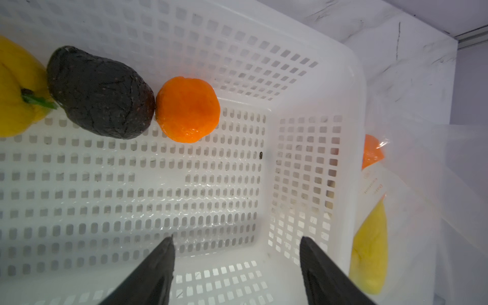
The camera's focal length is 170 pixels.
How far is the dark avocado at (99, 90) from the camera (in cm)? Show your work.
Physical size ≈ 5.3 cm
Edge pixels: (87, 130), (110, 59)
Size in pixels = √((110 − 87)² + (130 − 59)²) = 75 px
Depth = focal length × physical size / size in pixels = 170 × 5.3 / 75 = 12.0 cm
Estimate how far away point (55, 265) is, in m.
0.164
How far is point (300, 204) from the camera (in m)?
0.203
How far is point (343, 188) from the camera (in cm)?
16.8
